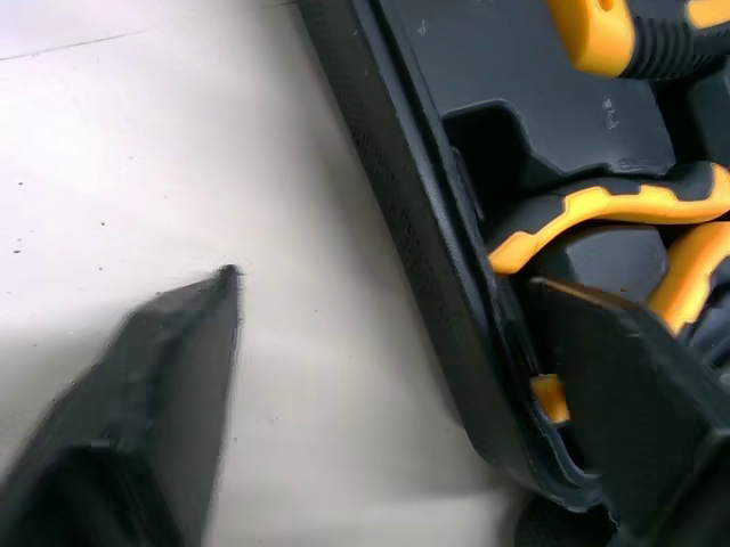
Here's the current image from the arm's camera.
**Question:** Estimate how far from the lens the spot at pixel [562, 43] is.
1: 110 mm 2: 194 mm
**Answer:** 1

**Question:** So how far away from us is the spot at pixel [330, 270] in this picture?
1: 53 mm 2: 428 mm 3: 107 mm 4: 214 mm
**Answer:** 3

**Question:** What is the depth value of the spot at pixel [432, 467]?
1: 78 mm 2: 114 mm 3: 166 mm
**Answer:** 2

